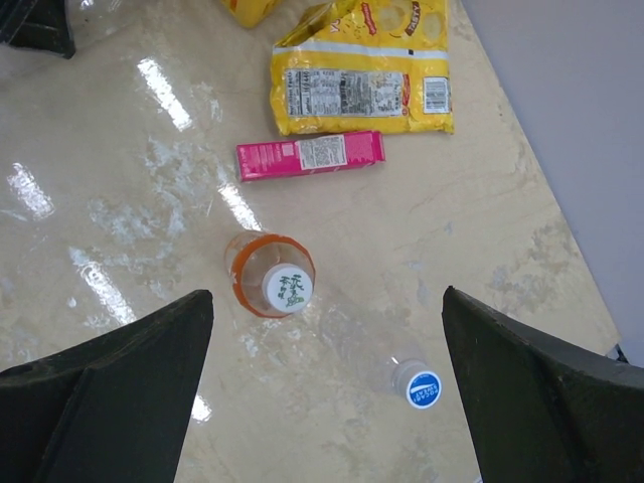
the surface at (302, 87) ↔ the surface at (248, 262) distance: 23.7 cm
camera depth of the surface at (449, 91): 49.5 cm
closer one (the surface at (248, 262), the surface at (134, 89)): The surface at (248, 262)
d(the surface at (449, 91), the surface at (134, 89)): 36.6 cm
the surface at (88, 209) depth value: 40.5 cm
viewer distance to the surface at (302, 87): 42.9 cm
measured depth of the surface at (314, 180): 47.4 cm
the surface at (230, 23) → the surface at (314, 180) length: 19.5 cm
